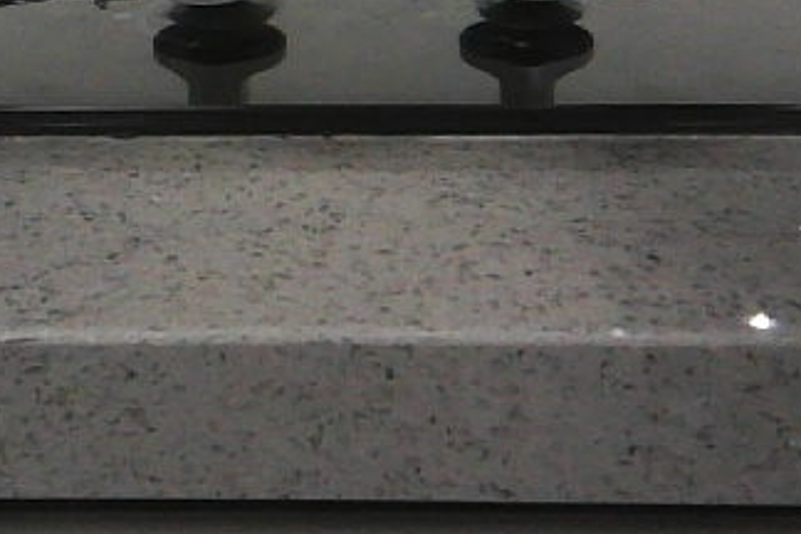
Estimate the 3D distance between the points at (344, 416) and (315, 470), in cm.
1.4
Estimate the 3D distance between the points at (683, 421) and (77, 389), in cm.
11.8
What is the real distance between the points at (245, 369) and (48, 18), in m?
0.65
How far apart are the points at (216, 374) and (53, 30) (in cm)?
64.9
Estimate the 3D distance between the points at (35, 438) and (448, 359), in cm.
8.3
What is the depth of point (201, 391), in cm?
23.6
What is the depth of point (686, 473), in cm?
24.2
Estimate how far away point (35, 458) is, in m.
0.24
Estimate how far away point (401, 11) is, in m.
0.84
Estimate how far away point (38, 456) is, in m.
0.24
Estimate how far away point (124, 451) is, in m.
0.24
